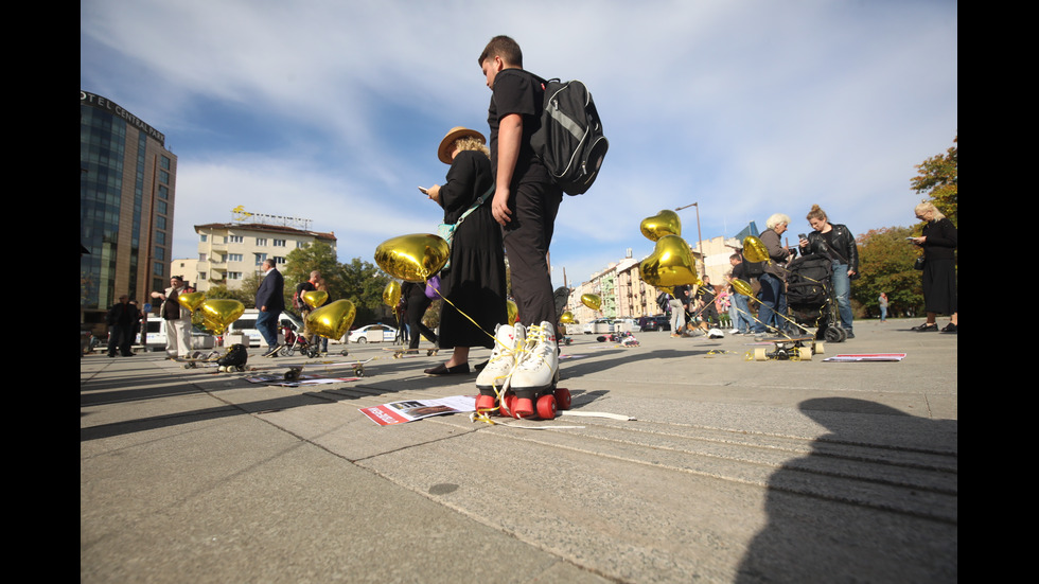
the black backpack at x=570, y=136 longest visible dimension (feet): 1.6
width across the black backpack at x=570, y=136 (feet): 1.0
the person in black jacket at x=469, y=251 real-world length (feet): 5.0
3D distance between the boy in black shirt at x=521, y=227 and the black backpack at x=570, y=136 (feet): 1.4
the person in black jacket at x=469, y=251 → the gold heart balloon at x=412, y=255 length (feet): 2.7
